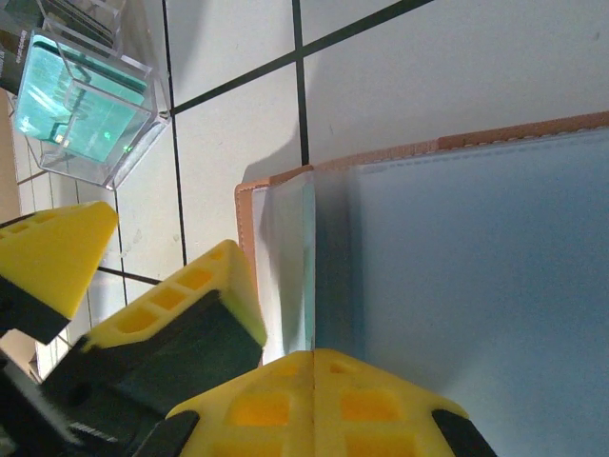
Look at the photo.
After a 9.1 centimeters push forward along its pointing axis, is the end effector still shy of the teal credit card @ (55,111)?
yes
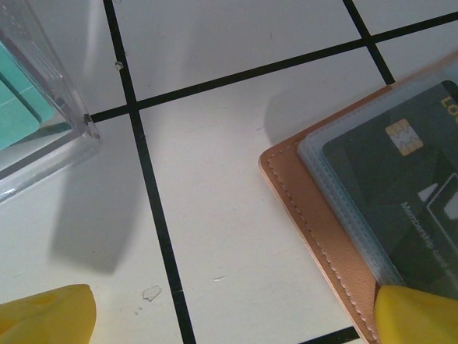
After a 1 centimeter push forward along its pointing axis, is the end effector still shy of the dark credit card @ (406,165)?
yes
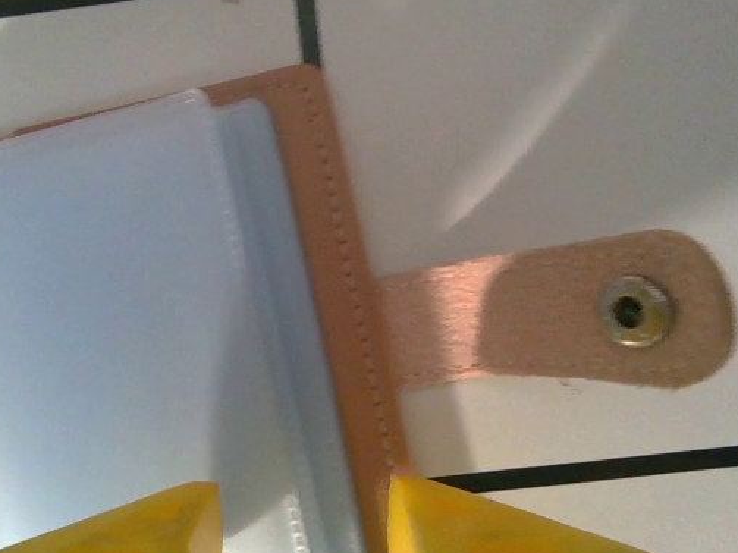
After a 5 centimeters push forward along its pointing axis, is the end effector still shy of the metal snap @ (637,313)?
no
